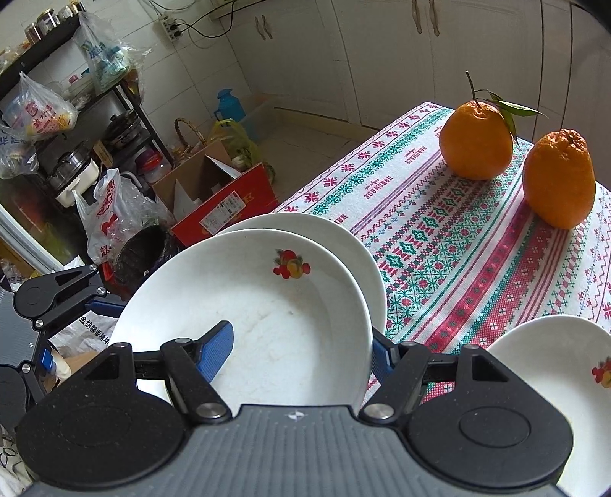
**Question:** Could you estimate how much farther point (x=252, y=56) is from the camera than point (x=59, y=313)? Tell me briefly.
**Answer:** 111.4 cm.

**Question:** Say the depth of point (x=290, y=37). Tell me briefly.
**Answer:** 100.1 cm, roughly.

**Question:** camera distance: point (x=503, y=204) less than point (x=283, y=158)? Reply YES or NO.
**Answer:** YES

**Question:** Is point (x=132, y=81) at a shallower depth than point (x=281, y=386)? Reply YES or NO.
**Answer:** NO

